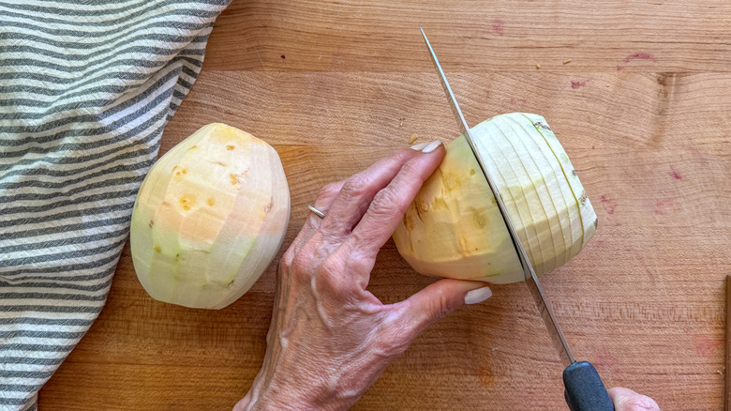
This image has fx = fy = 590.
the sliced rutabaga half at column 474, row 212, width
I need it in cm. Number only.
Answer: 10.4
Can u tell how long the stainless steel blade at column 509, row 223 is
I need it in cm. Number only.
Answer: 19.4
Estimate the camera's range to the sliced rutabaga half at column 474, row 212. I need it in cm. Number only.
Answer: 31.3
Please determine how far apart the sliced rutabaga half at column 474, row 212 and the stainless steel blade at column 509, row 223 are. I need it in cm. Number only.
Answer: 2.0
